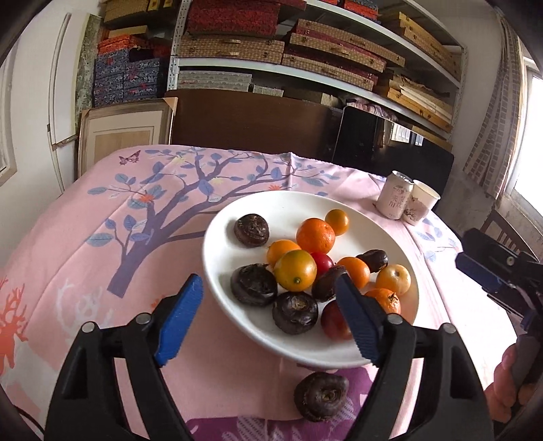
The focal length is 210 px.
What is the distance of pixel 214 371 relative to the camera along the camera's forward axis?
13.1 cm

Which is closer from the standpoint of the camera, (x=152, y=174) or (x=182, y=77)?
(x=152, y=174)

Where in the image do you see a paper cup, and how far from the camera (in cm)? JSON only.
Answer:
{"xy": [421, 202], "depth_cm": 34.6}

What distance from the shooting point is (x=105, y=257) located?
0.609ft

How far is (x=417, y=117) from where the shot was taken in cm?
95.7

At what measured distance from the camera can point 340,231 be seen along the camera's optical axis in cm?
27.8

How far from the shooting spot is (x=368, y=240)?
28.4cm

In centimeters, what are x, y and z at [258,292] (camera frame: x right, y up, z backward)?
(-0.8, -5.7, -16.5)

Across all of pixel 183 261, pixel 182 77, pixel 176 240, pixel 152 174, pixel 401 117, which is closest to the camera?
pixel 183 261

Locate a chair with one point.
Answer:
(506, 234)

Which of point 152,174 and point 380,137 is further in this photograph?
point 380,137

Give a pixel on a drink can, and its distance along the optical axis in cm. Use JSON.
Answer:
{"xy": [395, 195], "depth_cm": 35.6}

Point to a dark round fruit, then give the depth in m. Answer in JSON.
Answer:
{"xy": [326, 281], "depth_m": 0.179}

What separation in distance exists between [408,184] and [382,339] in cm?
38.2

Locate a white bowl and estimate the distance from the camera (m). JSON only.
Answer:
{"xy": [295, 210], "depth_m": 0.307}

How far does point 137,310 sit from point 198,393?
93mm

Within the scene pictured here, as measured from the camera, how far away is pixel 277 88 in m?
1.03

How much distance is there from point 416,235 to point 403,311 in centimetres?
24.0

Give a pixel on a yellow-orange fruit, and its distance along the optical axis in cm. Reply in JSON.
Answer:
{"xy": [294, 269], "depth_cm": 17.2}

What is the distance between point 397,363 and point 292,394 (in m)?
0.12

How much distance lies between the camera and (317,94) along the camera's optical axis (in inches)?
38.37

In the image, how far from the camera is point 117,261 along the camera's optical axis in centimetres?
18.7

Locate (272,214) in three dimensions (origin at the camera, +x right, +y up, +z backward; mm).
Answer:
(5, 12, -290)
